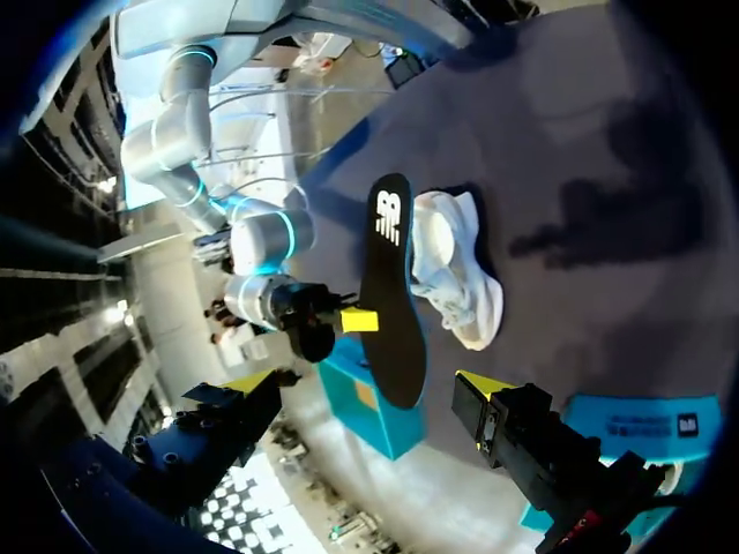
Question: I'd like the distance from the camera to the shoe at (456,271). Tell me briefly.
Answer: Close to 332 mm.

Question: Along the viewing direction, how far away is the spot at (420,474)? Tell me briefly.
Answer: Depth: 2353 mm.

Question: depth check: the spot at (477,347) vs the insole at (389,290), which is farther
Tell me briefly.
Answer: The spot at (477,347) is farther.

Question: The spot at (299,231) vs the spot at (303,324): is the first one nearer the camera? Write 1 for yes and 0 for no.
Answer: 0

